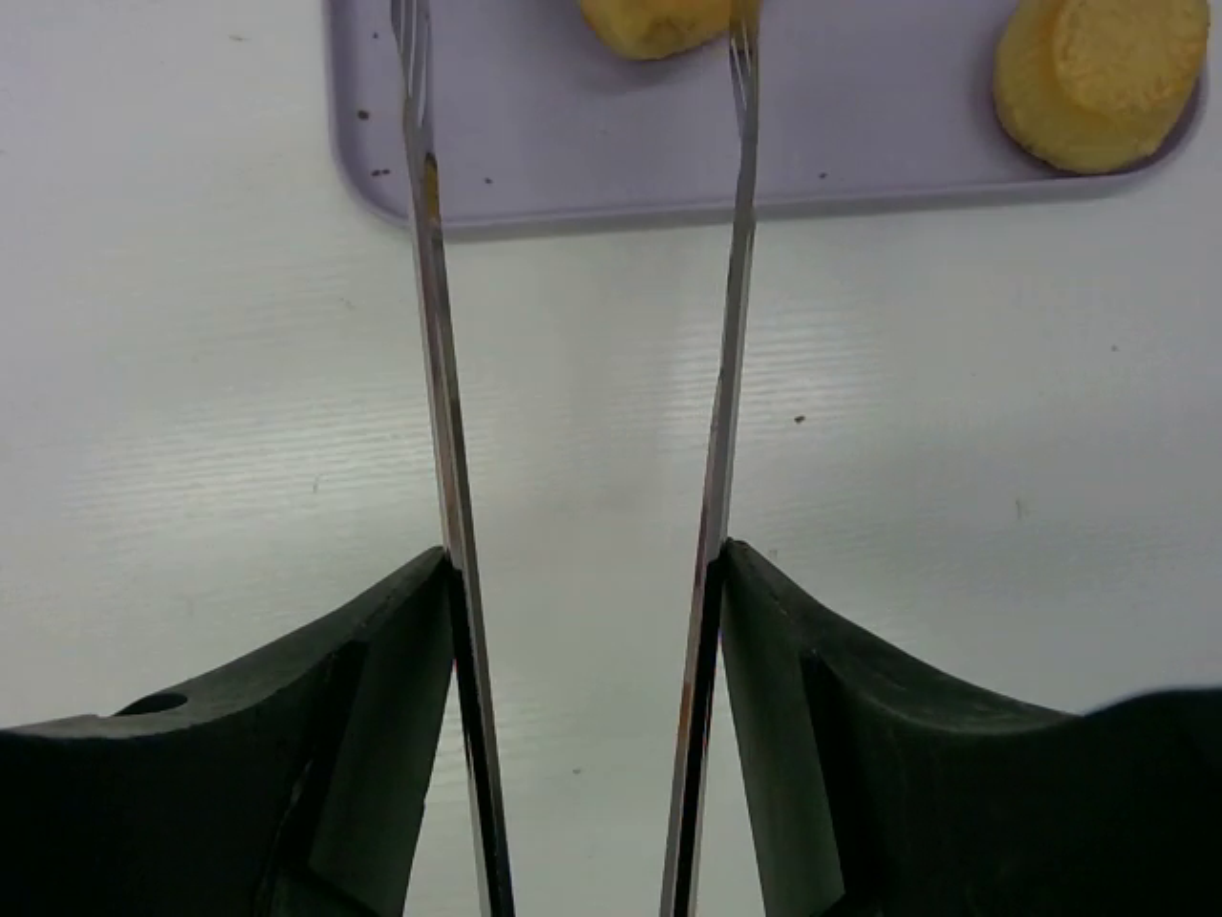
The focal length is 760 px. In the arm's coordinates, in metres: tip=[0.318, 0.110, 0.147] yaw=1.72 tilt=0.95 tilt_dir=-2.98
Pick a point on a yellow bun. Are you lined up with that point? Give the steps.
Yellow bun: pixel (1096, 75)
Spot straight below the gripper: (605, 544)
Offset right in the image ≈ 0.159 m
Offset up in the image ≈ 0.147 m
Image right, in the arm's axes = (cos(yaw), sin(yaw)) = (cos(1.72), sin(1.72)) = (-0.149, 0.989)
Image up, in the arm's axes = (-sin(yaw), cos(yaw)) = (-0.989, -0.149)
Move = offset right × image right + offset up × image up = 0.159 × (-0.149, 0.989) + 0.147 × (-0.989, -0.149) = (-0.169, 0.135) m
Target = tip + move = (0.318, 0.110) + (-0.169, 0.135) = (0.149, 0.245) m
Distance to move = √((-0.169)² + 0.135²) = 0.216 m
Lined up (within 0.02 m)? 0.216 ≥ 0.02, so no
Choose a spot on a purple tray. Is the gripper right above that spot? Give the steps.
Purple tray: pixel (558, 132)
Spot straight below the gripper: (605, 544)
Offset right in the image ≈ -0.015 m
Offset up in the image ≈ 0.147 m
Image right, in the arm's axes = (cos(yaw), sin(yaw)) = (cos(1.72), sin(1.72)) = (-0.149, 0.989)
Image up, in the arm's axes = (-sin(yaw), cos(yaw)) = (-0.989, -0.149)
Move = offset right × image right + offset up × image up = -0.015 × (-0.149, 0.989) + 0.147 × (-0.989, -0.149) = (-0.143, -0.037) m
Target = tip + move = (0.318, 0.110) + (-0.143, -0.037) = (0.175, 0.073) m
Distance to move = √((-0.143)² + (-0.037)²) = 0.148 m
Lined up (within 0.02 m)? 0.148 ≥ 0.02, so no
